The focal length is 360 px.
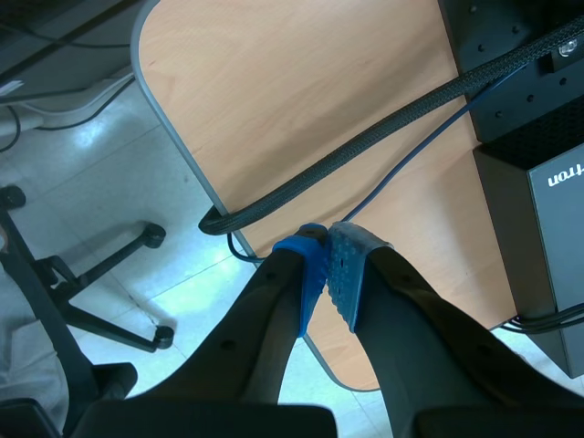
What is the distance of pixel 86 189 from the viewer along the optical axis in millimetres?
1043

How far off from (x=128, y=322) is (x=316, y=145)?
116.6 cm

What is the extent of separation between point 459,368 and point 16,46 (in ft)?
2.00

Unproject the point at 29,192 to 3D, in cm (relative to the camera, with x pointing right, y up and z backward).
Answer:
(-76.9, 9.9, -102.8)

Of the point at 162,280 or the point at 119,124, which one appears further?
the point at 162,280

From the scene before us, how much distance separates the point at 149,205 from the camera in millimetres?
1081

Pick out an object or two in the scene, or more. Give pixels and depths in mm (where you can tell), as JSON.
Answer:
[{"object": "wooden desk", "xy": [274, 100], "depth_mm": 299}, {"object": "black cable", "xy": [359, 143]}]

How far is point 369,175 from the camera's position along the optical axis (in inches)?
13.11

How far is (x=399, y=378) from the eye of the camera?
8.4cm

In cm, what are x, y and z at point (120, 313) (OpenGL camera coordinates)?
(-59.4, -29.8, -121.5)

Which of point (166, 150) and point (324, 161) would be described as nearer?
point (324, 161)

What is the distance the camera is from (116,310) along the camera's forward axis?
1.21 metres

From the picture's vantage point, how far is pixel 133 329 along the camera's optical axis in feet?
4.10

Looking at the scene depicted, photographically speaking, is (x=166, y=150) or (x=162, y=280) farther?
(x=162, y=280)

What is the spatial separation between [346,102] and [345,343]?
260mm

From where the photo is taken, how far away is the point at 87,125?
38.37 inches

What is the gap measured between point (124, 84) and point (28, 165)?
1.202ft

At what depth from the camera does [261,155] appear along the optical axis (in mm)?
315
